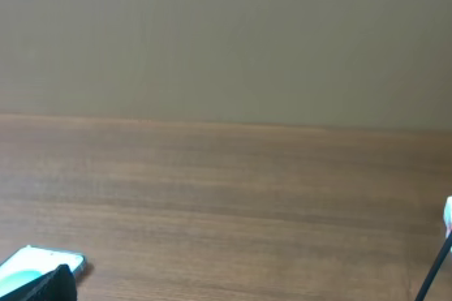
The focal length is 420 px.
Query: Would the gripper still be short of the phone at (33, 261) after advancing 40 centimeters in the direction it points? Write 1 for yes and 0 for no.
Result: 0
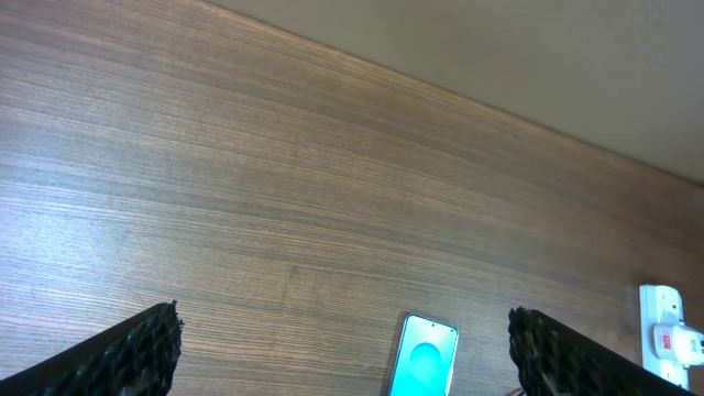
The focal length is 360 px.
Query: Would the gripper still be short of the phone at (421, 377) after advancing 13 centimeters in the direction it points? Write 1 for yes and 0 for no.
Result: 1
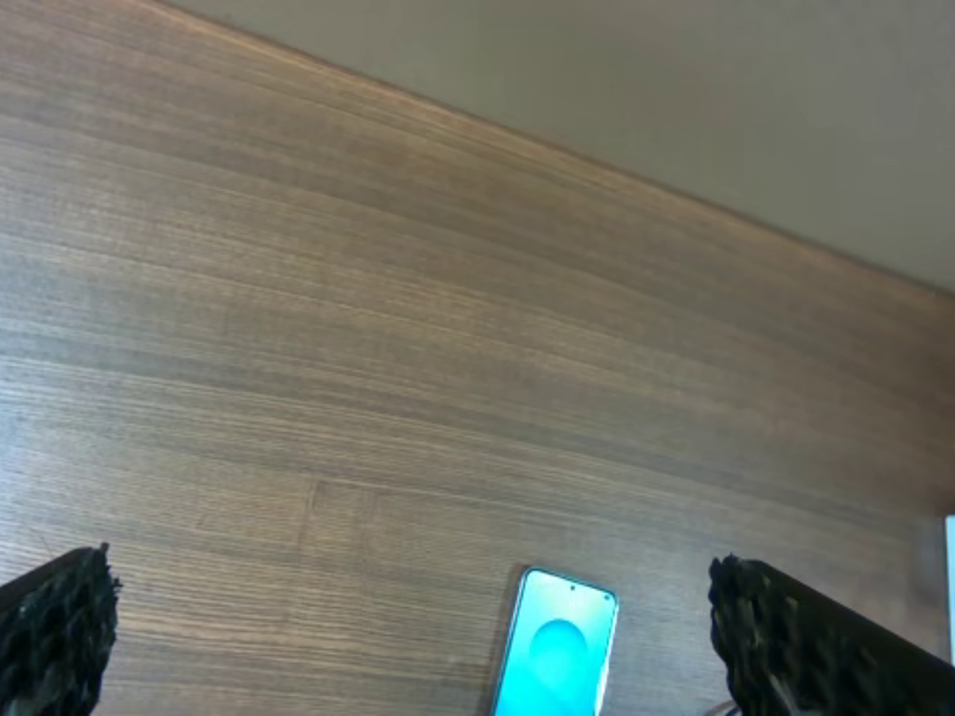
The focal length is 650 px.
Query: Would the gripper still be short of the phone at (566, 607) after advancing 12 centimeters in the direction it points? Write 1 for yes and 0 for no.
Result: 1
